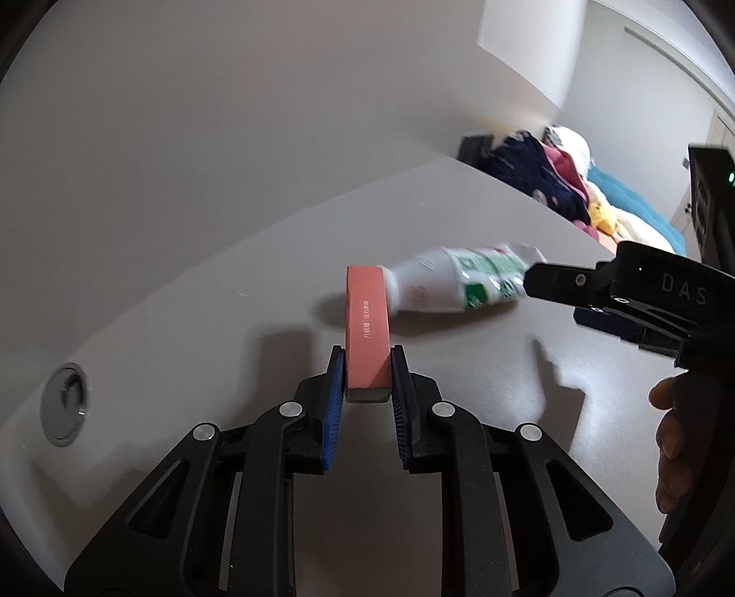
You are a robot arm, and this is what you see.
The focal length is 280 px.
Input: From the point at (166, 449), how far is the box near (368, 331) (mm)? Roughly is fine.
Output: 133
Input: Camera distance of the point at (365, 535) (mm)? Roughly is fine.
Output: 101
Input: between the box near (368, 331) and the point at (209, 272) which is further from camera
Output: point at (209, 272)
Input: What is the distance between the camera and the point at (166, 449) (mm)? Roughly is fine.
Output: 109
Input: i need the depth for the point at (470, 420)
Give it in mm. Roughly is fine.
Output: 73
